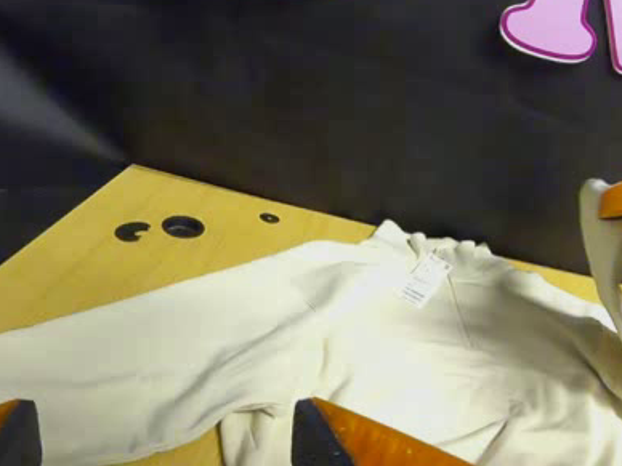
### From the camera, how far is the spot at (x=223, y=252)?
Around 602 mm.

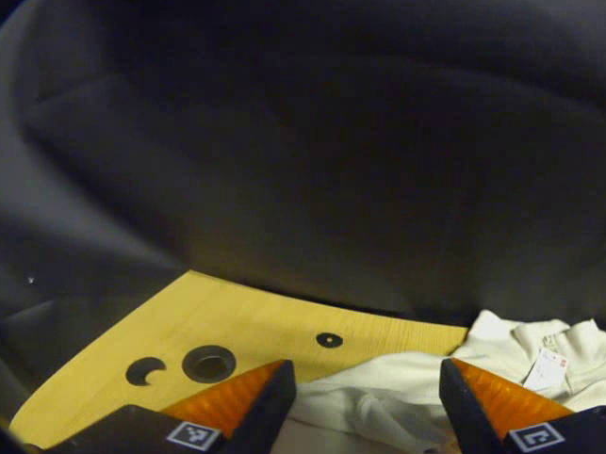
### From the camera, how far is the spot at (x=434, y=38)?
Around 110 mm.

